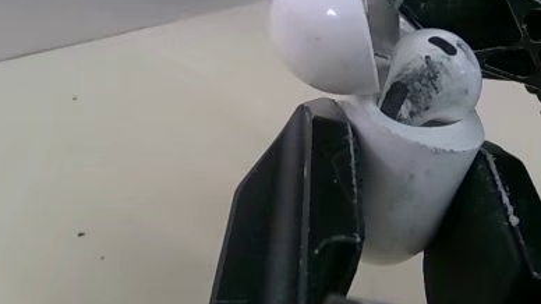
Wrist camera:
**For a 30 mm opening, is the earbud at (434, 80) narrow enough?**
Yes.

